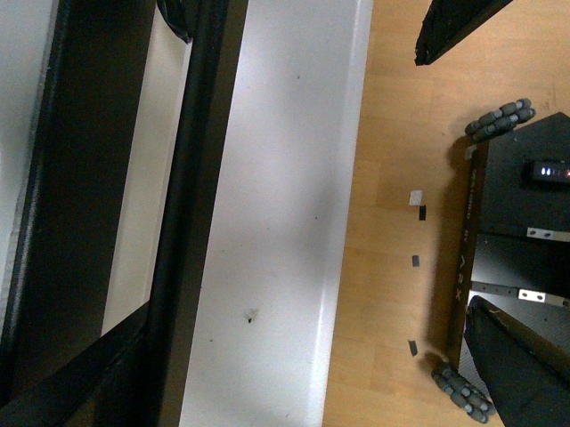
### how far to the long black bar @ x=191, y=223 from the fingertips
4.3 cm

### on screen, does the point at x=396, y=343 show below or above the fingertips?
below

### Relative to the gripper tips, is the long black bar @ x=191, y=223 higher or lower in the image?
higher

